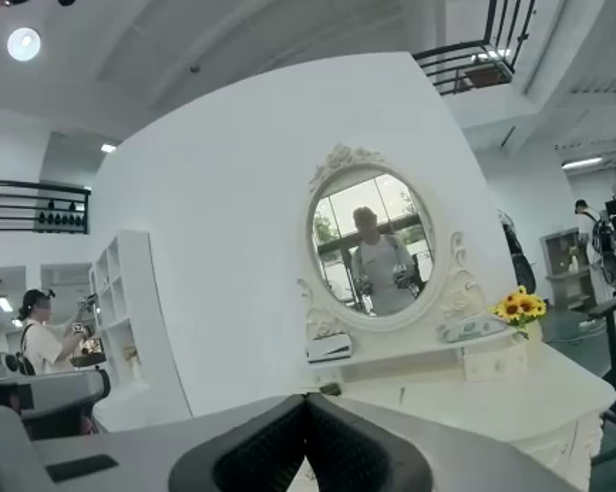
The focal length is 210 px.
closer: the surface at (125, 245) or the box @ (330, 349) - The box @ (330, 349)
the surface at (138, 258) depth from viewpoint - 134.3 cm
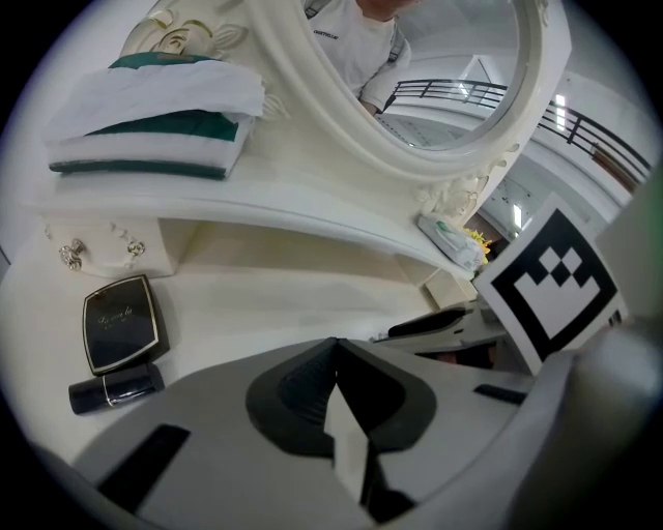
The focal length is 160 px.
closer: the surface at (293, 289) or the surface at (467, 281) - The surface at (293, 289)
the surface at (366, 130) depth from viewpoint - 14.5 cm
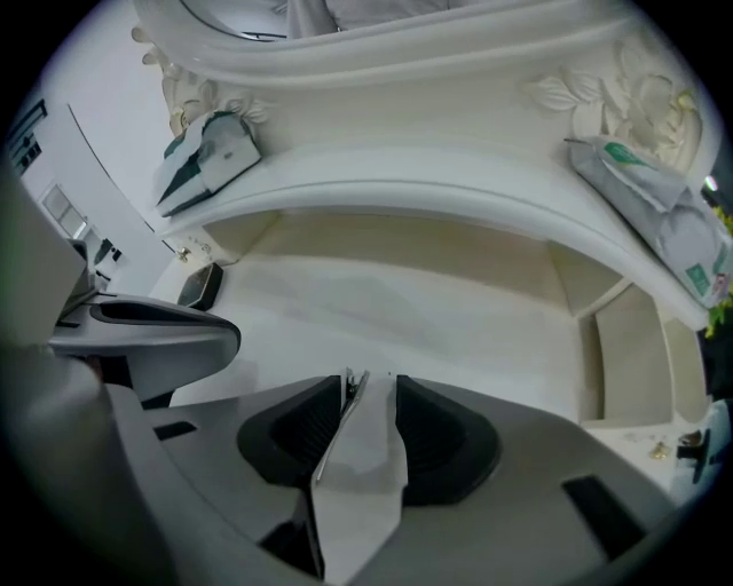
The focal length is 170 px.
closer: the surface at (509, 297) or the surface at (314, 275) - The surface at (509, 297)
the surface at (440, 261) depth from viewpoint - 15.3 cm
